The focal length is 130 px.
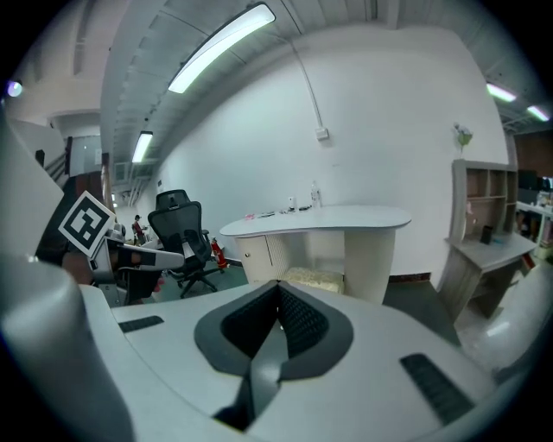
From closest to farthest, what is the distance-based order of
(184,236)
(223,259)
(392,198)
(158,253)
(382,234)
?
(158,253)
(382,234)
(392,198)
(184,236)
(223,259)

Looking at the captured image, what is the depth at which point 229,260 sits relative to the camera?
1.747 metres

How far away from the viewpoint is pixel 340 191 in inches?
35.85

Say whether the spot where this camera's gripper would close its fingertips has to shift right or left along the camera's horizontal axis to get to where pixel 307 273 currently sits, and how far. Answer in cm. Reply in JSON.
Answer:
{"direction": "right", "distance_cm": 18.4}

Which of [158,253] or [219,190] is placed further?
[219,190]

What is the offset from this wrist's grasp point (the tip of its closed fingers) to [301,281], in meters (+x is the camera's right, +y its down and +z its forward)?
(0.141, 0.294, 0.554)

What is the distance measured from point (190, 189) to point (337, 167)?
2.028 m

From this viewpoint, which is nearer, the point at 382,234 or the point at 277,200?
the point at 382,234

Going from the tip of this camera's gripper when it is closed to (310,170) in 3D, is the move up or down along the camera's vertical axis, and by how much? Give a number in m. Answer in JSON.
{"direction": "up", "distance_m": 0.428}

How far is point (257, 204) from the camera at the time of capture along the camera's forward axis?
1.279 metres

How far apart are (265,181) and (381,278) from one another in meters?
1.122

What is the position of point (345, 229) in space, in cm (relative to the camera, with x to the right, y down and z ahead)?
(28.0, 4.6, 50.1)

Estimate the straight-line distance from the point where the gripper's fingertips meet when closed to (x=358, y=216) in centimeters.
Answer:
64.9

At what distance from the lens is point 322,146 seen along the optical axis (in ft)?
2.905

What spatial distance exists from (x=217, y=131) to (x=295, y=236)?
4.902 ft

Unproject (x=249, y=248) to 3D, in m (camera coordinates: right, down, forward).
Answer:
(-0.166, 0.180, 0.757)

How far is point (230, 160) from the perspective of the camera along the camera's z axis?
1.309 metres

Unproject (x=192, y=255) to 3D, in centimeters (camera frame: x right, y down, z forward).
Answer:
(-80.7, 36.0, 108.8)

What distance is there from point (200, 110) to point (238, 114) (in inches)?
32.07

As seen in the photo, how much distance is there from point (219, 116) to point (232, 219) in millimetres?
1259

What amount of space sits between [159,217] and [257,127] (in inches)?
47.12

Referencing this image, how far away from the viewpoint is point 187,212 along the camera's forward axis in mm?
1093

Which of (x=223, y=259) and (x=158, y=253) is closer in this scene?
(x=158, y=253)

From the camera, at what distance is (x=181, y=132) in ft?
5.467

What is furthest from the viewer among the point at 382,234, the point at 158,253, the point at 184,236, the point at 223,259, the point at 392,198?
the point at 223,259

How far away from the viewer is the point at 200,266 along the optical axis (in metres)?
1.153

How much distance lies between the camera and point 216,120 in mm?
1274
